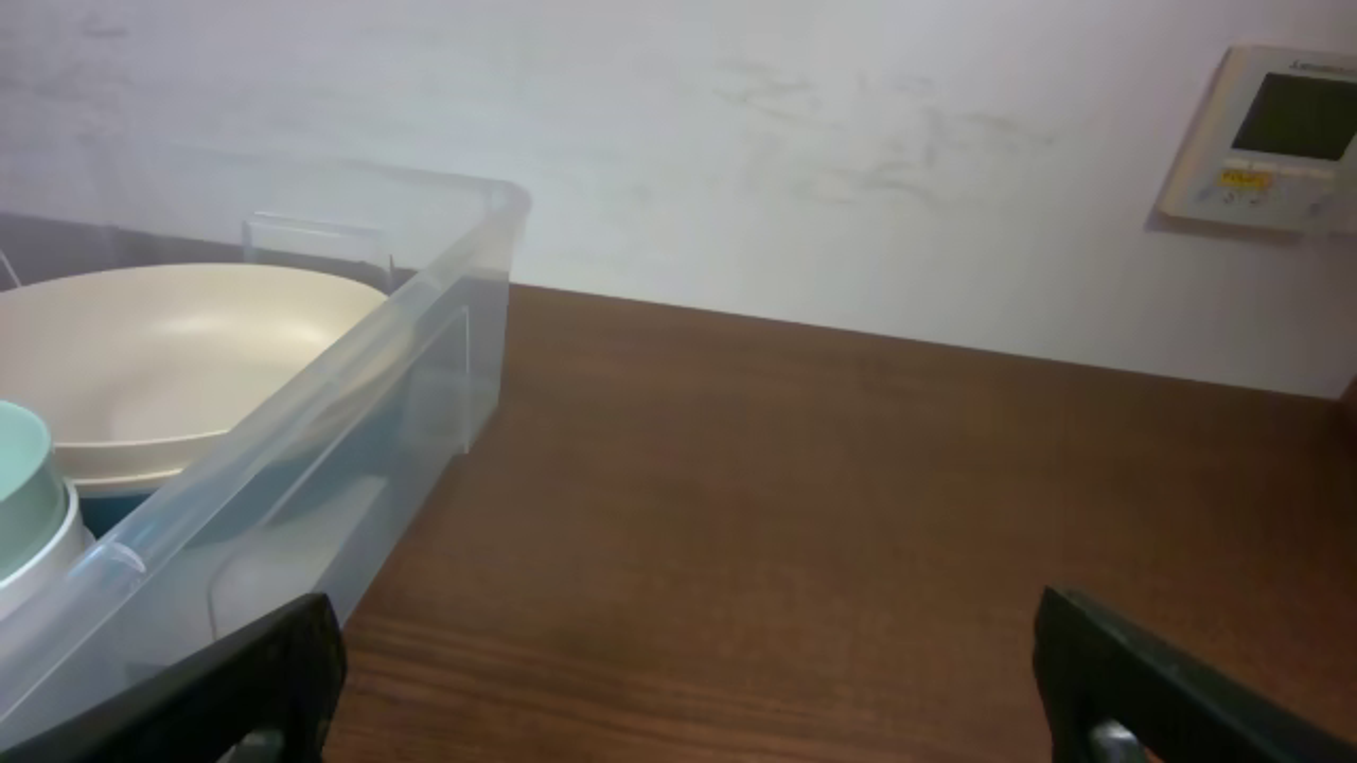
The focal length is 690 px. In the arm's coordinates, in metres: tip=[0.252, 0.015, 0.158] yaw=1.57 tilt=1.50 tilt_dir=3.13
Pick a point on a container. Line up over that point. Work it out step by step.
Container: pixel (276, 522)
Going straight down, the gripper lands: below the picture
Error right in the picture ~ -0.115 m
Error up in the picture ~ 0.098 m
Picture right, in the arm's axes = (cos(yaw), sin(yaw)) = (cos(1.57), sin(1.57)) = (0.001, 1.000)
Picture up, in the arm's axes = (-sin(yaw), cos(yaw)) = (-1.000, 0.001)
Move = error right * picture right + error up * picture up = -0.115 * (0.001, 1.000) + 0.098 * (-1.000, 0.001) = (-0.098, -0.115) m
New position = tip + move = (0.252, 0.015) + (-0.098, -0.115) = (0.154, -0.100) m
Distance to move = sqrt((-0.098)**2 + (-0.115)**2) = 0.151 m
Already lined up (within 0.02 m)? 0.151 >= 0.02, so no
